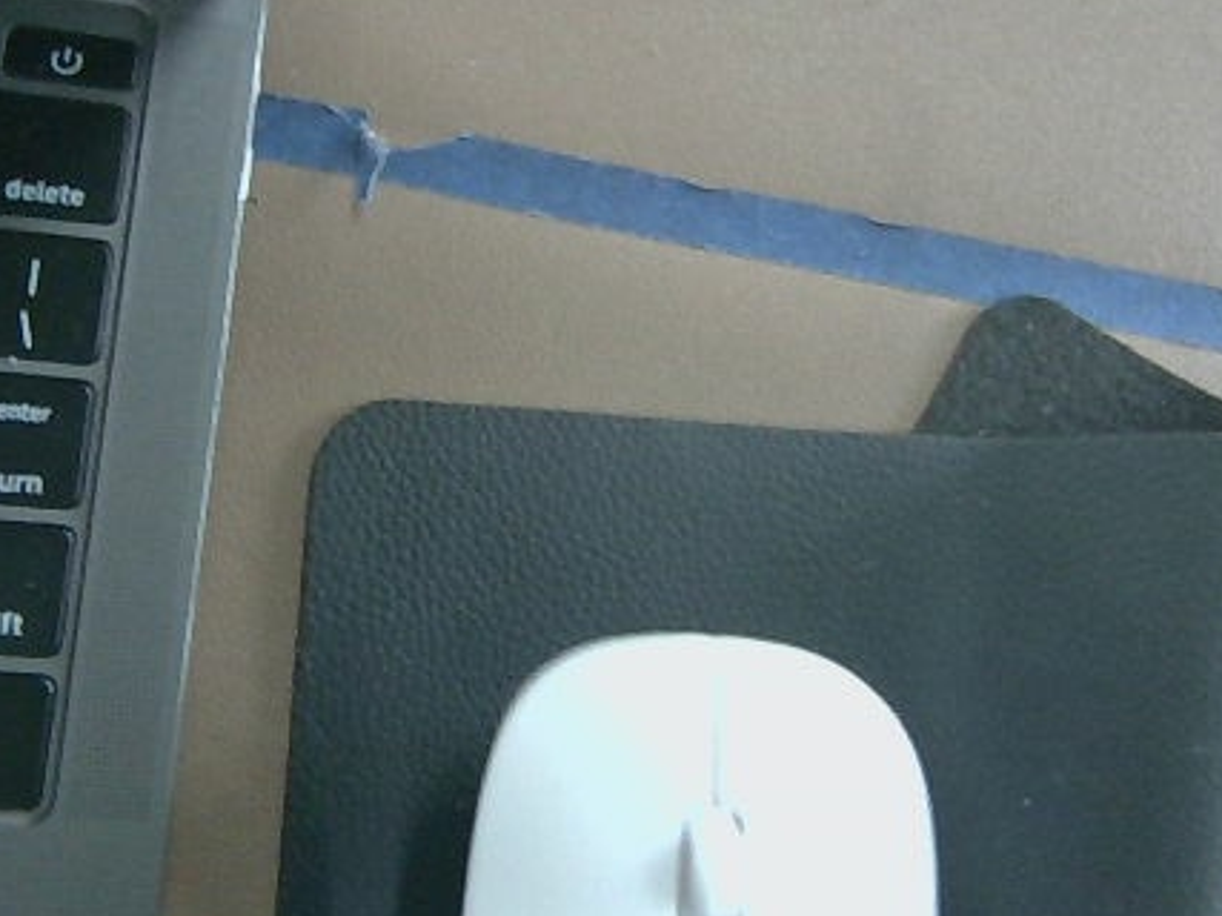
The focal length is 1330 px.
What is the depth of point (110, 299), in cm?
17.4
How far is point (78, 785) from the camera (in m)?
0.17
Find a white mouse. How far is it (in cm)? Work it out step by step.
Location: (705, 860)
Opposite edges: (470, 861), (934, 861)
Apparent span = 934 - 470 = 464 px
Real span ≈ 5.2 cm
Depth = focal length * real span / apparent span = 1330 * 5.2 / 464 = 14.9 cm
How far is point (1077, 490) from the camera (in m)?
0.19
